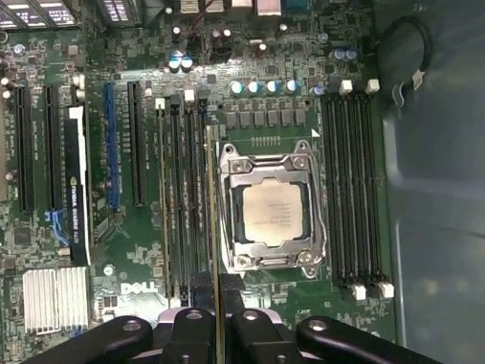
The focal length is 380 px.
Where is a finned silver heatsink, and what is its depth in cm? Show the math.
Position in the image: (56, 300)
Edge pixels: (23, 302), (87, 299)
Size in pixels = √((87 - 23)² + (302 - 299)²) = 64 px
Actual size ≈ 4.4 cm
Distance from the camera = focal length · actual size / size in pixels = 380 · 4.4 / 64 = 26.1 cm
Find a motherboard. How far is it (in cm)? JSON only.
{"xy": [269, 72], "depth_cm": 28.7}
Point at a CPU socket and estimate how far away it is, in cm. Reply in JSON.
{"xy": [274, 211], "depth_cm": 27.6}
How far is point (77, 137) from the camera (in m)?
0.211
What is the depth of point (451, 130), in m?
0.223
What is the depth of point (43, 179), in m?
0.277
